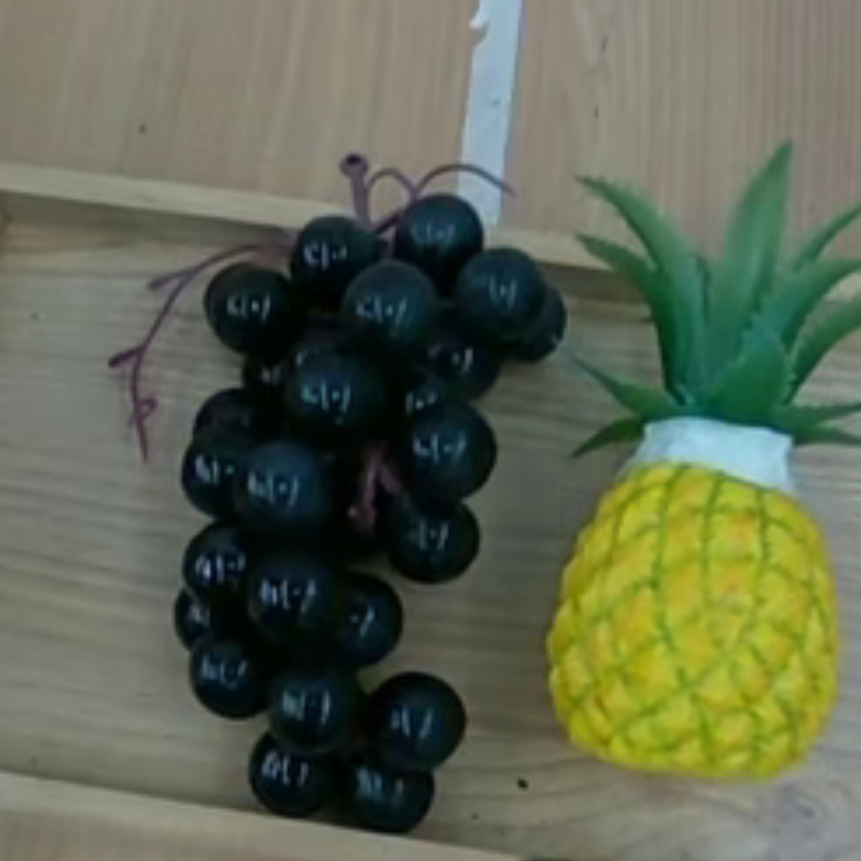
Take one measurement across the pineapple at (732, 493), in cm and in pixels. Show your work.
Actual size ≈ 12.4 cm
Endpoints: (711, 776), (757, 176)
Size in the image = √((757 − 711)² + (776 − 176)²) = 602 px
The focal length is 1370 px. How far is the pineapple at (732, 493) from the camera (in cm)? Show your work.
Depth = focal length × actual size ÷ size in the image = 1370 × 12.4 ÷ 602 = 28.2 cm
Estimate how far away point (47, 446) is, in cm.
34.3
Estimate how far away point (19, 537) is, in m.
0.336
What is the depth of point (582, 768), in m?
0.315
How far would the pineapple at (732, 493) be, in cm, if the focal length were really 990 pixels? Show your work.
Depth = focal length × actual size ÷ size in the image = 990 × 12.4 ÷ 602 = 20.4 cm
